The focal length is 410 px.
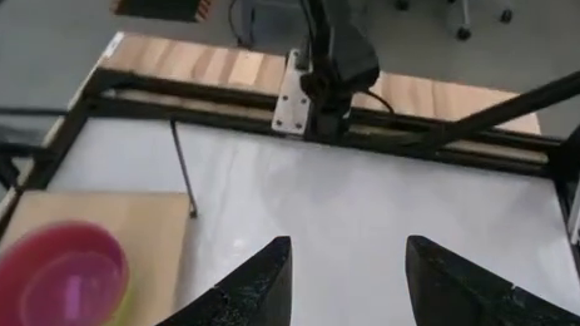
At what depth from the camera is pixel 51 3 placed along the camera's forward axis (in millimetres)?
2251

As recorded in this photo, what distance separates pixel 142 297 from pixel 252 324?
415 millimetres

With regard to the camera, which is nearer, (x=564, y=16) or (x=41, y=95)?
(x=41, y=95)

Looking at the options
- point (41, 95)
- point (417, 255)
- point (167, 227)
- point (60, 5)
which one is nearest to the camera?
point (417, 255)

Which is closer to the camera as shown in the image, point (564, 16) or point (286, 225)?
point (286, 225)

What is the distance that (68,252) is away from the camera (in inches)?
16.63

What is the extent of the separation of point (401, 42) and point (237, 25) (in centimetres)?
90.7

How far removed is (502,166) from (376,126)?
0.208 metres

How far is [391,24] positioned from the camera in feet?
7.813

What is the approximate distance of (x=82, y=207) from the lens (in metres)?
0.491

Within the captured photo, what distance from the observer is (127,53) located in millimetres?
729

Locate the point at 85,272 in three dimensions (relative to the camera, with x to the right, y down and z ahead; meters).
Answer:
(-0.210, 0.113, 0.423)

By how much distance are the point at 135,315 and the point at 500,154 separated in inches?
22.22

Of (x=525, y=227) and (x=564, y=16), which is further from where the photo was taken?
(x=564, y=16)

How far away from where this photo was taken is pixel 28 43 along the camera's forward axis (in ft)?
6.673

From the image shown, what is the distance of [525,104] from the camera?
51.7 centimetres

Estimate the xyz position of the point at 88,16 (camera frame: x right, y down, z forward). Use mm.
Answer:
(-1039, -752, 2190)

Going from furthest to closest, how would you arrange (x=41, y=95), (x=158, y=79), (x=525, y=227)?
(x=41, y=95) > (x=158, y=79) > (x=525, y=227)

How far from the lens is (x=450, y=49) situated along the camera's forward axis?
2270 millimetres

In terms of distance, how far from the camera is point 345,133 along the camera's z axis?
62.8 cm

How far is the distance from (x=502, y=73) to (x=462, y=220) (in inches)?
76.15

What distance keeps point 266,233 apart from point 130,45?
0.442 metres

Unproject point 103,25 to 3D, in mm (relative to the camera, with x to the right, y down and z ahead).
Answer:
(-946, -695, 2150)
